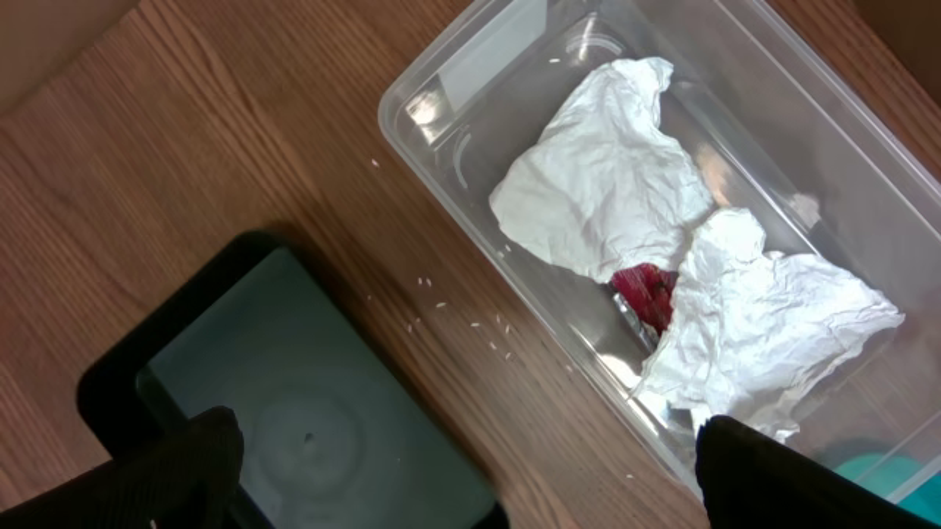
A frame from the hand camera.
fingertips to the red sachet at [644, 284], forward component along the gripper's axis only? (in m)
0.20
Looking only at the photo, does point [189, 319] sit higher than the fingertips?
yes
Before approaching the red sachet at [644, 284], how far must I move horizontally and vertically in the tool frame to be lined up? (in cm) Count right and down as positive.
(+11, +7)
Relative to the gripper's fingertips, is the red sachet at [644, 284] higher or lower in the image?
higher
